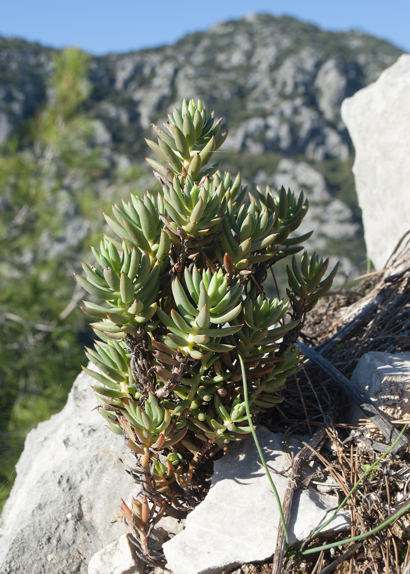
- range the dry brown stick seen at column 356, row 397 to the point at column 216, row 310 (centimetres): 7.9
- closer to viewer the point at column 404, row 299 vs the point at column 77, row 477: point at column 77, row 477
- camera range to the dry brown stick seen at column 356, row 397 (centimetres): 22.2
